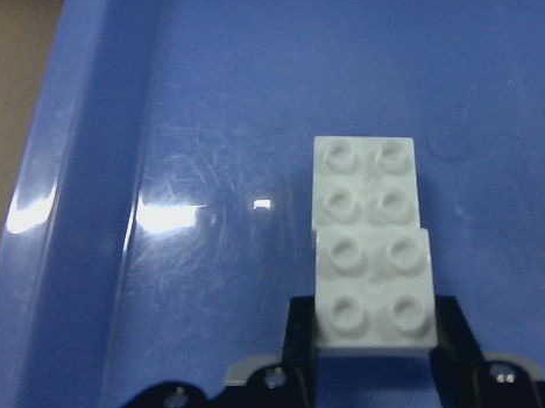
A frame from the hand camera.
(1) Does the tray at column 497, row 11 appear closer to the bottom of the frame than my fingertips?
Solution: No.
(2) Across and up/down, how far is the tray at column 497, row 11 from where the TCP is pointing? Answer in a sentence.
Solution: Along its own axes, the gripper should go toward the tray by 57 millimeters to the right and 105 millimeters up.
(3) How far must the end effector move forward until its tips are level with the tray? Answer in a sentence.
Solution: Along the gripper's pointing direction, the tray lies ahead of the fingertips by 77 millimeters.
